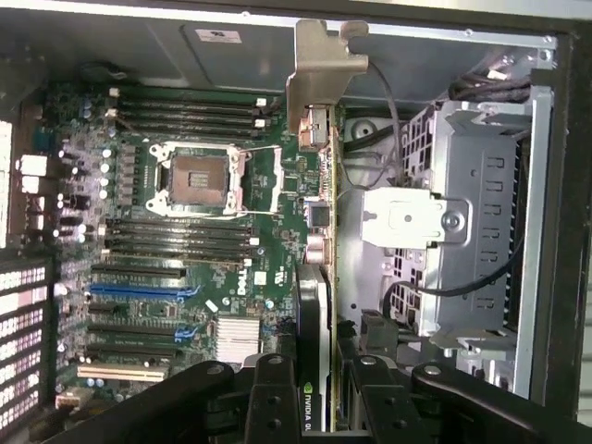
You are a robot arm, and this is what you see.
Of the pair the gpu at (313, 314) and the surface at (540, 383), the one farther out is the surface at (540, 383).
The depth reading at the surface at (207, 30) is 25.1 cm.
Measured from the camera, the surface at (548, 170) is 22.7 cm away.
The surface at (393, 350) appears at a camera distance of 29.9 cm.
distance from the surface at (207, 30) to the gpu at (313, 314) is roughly 21.6 cm
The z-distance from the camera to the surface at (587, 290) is 24.6 cm.
